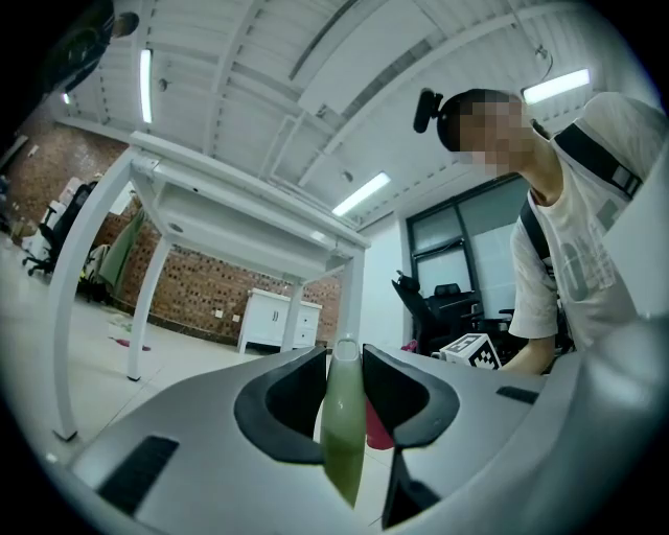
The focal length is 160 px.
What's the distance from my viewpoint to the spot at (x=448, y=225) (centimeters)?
227.1 centimeters.
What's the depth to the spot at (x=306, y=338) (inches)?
80.6 inches.
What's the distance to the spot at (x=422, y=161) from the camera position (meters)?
2.032 meters.
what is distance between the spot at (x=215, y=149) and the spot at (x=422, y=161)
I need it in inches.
137.1 inches.
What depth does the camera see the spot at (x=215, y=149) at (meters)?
1.944 meters.
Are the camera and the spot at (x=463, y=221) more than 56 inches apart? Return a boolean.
True
